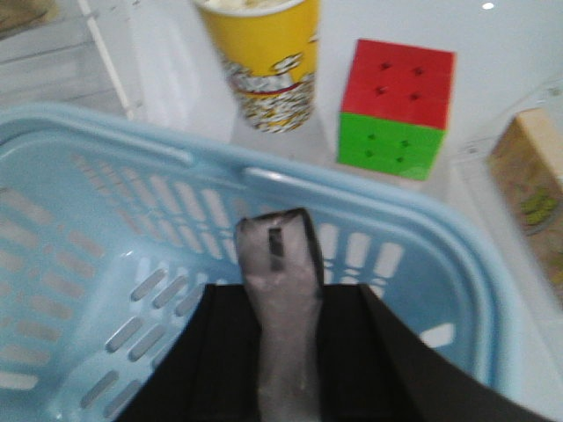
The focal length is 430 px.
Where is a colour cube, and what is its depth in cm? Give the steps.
Pixel: (396, 105)
Opposite edges: (384, 171), (405, 45)
Apparent size = √((405 - 384)² + (171 - 45)²) = 128 px
Real size ≈ 11.6 cm
Depth = focal length · real size / apparent size = 430 · 11.6 / 128 = 39.0 cm
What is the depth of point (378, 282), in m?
0.30
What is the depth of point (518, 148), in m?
0.37
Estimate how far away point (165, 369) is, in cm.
8.1
